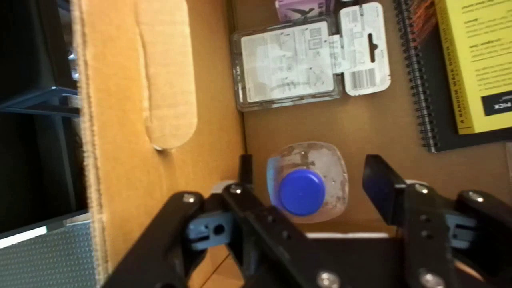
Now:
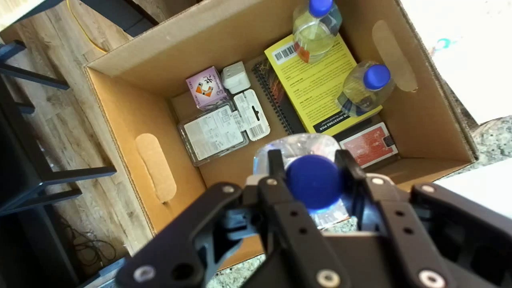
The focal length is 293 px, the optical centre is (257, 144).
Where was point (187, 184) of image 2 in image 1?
[219, 131]
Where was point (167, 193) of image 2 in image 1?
[171, 131]
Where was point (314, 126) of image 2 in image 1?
[484, 99]
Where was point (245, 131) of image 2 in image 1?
[341, 74]
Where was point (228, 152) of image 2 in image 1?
[301, 102]
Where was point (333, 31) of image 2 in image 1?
out of view
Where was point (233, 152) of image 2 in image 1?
[308, 105]
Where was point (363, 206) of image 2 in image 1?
on the gripper
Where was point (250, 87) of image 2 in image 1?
[373, 2]
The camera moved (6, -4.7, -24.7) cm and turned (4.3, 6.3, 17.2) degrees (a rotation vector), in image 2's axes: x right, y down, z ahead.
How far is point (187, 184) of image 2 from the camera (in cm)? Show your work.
In image 1: (219, 131)
Lens distortion: small
With the camera's turn undone = (219, 131) rotated by (-4.3, -6.3, -17.2) degrees = (187, 170)
Shift in y = 170 - 184 = -14 px
Pixels from centre = 170 - 144 = 26 px
Depth = (focal length × move down - pixels from centre × move ahead) / shift = (293 × (-4.7) - 26 × (-24.7)) / (-14) = (-1377.1 - (-642.2)) / (-14) = -734.9 / (-14) = 52.5 cm
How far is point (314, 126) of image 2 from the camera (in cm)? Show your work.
In image 1: (484, 99)
Lens distortion: small
With the camera's turn undone = (484, 99) rotated by (-4.3, -6.3, -17.2) degrees = (416, 68)
Shift in x = 416 - 314 = 102 px
Pixels from centre = 416 - 257 = 159 px
Depth = (focal length × move right - pixels from centre × move ahead) / shift = (293 × 6 - 159 × (-24.7)) / 102 = (1758 - (-3927.3)) / 102 = 5685.3 / 102 = 55.7 cm
